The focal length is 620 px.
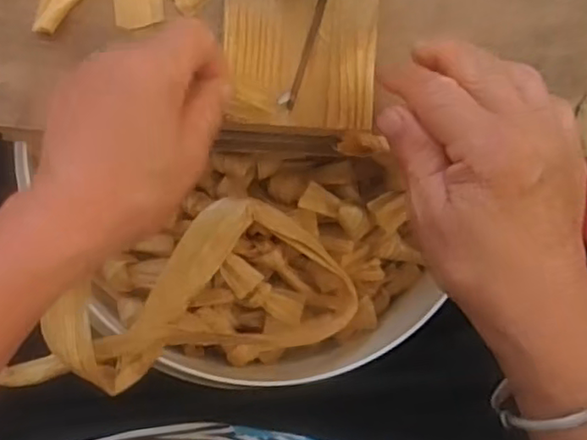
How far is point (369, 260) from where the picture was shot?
43.1 cm

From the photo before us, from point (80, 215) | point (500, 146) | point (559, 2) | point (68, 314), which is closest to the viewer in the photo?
point (80, 215)

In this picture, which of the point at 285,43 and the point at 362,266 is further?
the point at 362,266

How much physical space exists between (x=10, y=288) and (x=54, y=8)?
174 millimetres

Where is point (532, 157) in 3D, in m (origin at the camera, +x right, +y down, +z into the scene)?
(0.098, -0.026, 0.276)

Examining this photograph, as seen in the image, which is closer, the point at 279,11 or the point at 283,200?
the point at 279,11

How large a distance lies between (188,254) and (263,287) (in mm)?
62

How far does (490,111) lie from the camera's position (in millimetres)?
289

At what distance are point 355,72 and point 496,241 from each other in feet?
0.446

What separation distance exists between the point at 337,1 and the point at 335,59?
0.035 metres

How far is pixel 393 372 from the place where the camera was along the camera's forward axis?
1.575 feet

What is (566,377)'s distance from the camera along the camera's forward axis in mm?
283

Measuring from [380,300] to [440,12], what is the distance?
7.58 inches

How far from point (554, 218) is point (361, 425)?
0.257 metres

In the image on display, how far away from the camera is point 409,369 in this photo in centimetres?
47.6

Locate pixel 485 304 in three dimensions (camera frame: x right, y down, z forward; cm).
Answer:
(8.2, 3.7, 28.8)

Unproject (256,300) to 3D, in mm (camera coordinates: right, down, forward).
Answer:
(-25, 52, 404)

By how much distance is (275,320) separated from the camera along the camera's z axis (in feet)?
1.366

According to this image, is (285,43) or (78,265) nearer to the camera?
(78,265)

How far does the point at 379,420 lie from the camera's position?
481mm

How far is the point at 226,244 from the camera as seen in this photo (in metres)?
0.374

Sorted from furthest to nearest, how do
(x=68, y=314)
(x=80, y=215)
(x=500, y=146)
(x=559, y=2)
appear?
(x=559, y=2)
(x=68, y=314)
(x=500, y=146)
(x=80, y=215)

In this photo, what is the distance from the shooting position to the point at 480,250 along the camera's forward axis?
28.3 cm
